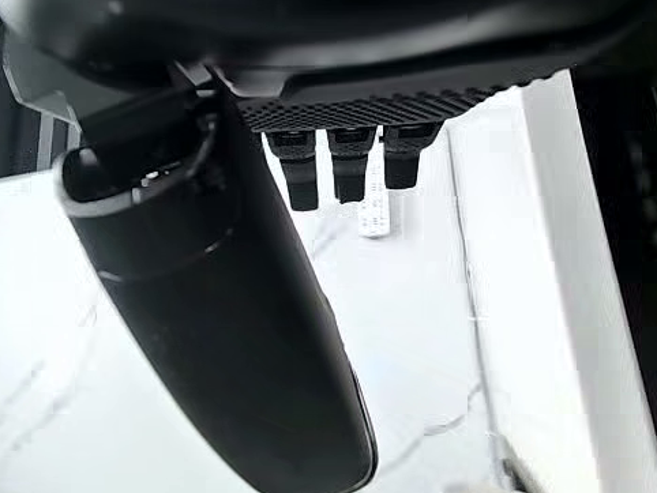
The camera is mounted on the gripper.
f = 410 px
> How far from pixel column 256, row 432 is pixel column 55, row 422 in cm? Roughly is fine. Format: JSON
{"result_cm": 115}
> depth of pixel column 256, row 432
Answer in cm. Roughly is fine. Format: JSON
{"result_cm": 8}
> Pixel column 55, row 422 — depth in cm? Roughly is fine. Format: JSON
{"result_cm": 95}
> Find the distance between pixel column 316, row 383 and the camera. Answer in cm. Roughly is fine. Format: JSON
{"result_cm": 8}
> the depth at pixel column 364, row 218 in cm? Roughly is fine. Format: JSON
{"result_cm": 88}
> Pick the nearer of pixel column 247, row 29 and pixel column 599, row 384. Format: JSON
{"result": "pixel column 247, row 29"}
